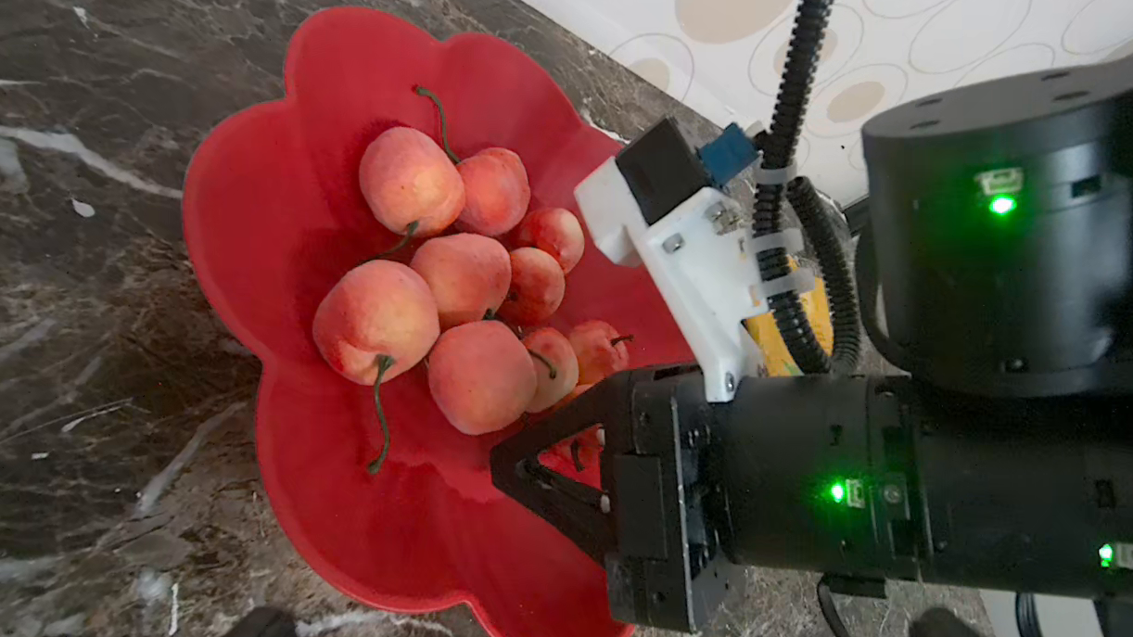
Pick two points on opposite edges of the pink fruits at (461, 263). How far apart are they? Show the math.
Real size: about 3.3 cm
Endpoints: (448, 236), (485, 312)
Size in the image = sqrt((485 - 448)^2 + (312 - 236)^2) = 85 px
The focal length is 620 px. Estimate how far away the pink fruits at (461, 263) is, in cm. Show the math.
Depth = focal length * real size / size in the image = 620 * 3.3 / 85 = 24.1 cm
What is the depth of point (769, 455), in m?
0.18
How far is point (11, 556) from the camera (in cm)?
15.9
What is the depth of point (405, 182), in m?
0.24
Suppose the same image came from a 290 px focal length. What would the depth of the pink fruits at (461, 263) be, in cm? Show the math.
Depth = focal length * real size / size in the image = 290 * 3.3 / 85 = 11.3 cm
